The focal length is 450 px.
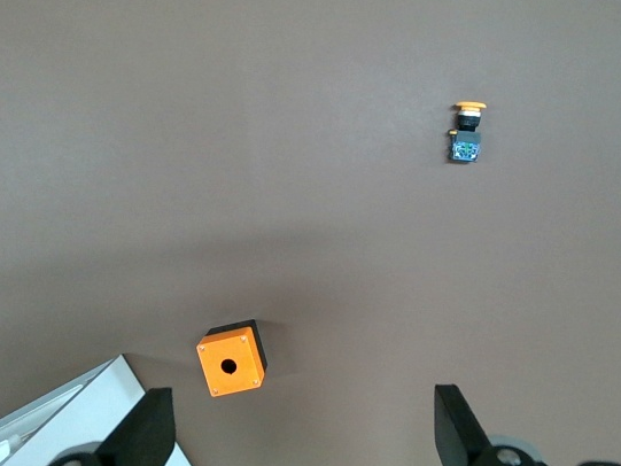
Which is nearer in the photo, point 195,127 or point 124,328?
point 195,127

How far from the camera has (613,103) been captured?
1.906 ft

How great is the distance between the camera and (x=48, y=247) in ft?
2.187

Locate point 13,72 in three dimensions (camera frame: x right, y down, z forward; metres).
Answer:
(-0.409, -0.221, 0.629)

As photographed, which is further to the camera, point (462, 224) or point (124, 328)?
point (124, 328)

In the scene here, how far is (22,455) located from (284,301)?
343 mm

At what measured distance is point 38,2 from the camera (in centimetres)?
61.2

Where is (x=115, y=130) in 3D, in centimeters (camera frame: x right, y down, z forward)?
(-27.3, -14.4, 63.3)

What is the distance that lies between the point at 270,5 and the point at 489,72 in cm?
30.8

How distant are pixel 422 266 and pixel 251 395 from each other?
0.326 meters

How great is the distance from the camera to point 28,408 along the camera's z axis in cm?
67.9

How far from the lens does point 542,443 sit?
66.8 cm

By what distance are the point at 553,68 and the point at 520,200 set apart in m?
0.182

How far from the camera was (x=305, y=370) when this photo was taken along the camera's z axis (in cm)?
67.3

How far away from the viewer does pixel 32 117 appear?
25.09 inches

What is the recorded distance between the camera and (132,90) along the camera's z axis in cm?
62.3

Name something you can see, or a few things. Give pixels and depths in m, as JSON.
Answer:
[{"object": "table", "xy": [304, 420], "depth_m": 0.687}]
